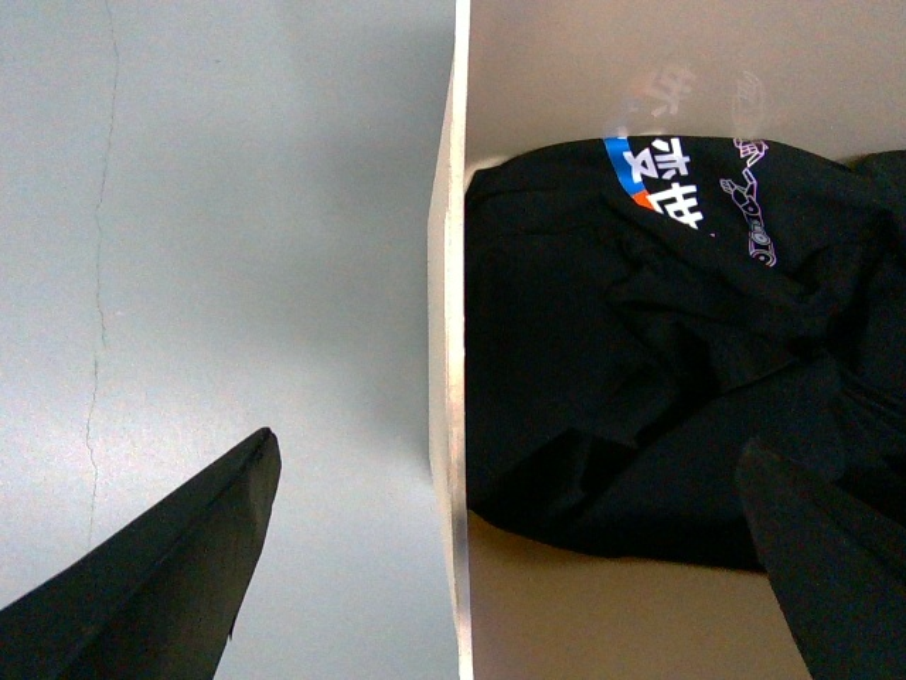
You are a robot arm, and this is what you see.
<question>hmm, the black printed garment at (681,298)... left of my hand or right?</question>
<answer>right</answer>
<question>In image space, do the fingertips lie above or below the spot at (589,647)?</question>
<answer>above</answer>
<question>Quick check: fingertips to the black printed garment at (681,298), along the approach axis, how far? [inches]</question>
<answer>8 inches</answer>
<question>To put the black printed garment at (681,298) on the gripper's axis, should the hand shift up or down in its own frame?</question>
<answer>down</answer>
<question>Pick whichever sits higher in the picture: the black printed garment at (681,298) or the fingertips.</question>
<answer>the black printed garment at (681,298)</answer>
